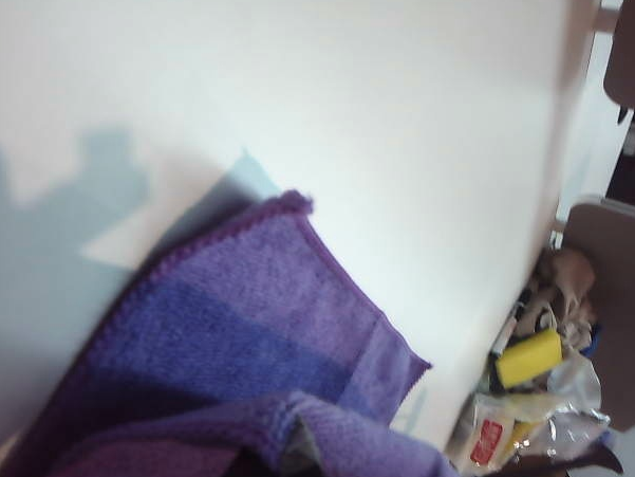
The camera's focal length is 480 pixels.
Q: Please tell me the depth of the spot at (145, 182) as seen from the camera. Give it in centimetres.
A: Roughly 11.2 cm
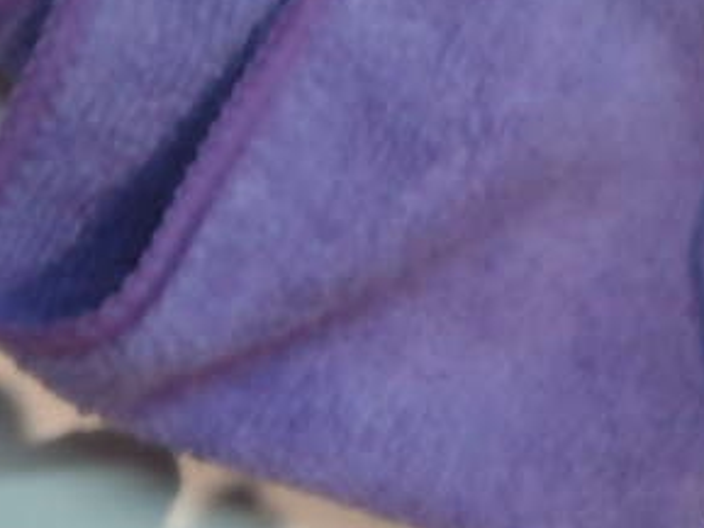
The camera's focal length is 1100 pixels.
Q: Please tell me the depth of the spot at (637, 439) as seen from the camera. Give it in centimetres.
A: Roughly 20.5 cm
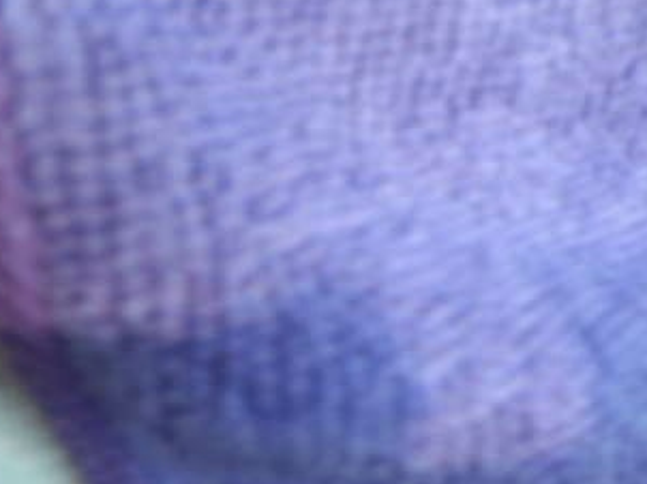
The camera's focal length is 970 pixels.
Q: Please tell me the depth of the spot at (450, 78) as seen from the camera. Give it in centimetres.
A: Roughly 8.0 cm
